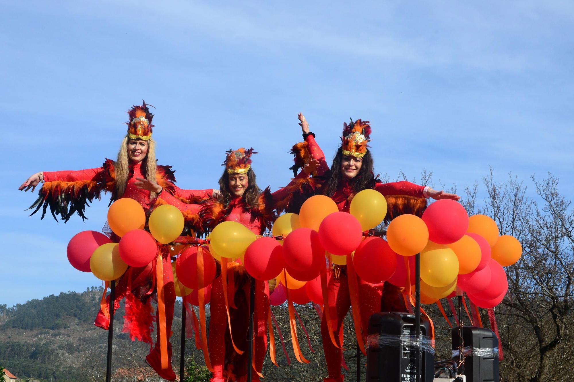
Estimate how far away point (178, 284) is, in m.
5.066
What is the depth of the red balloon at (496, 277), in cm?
457.0
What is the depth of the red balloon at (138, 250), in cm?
448.0
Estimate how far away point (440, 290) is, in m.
4.289
